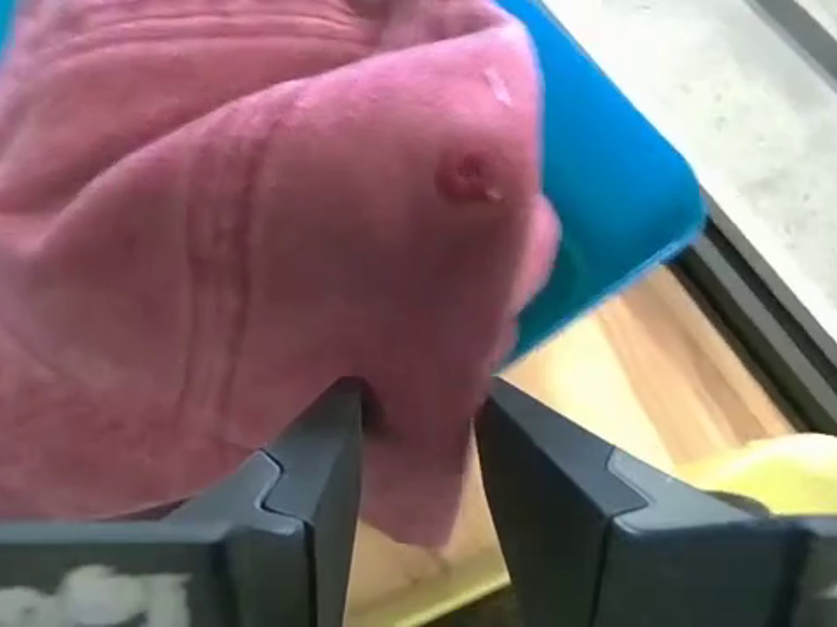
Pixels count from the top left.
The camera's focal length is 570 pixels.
### Move the end effector until it points at the maroon hat at (x=241, y=223) — how far in each direction, sideways and vertical?
(A) right by 34 millimeters, down by 36 millimeters (B) left by 34 millimeters, down by 36 millimeters (C) left by 34 millimeters, up by 36 millimeters (D) right by 34 millimeters, up by 36 millimeters
(C) left by 34 millimeters, up by 36 millimeters

### What is the depth value of the maroon hat at (x=241, y=223)?
(A) 99 millimeters (B) 46 millimeters
(A) 99 millimeters

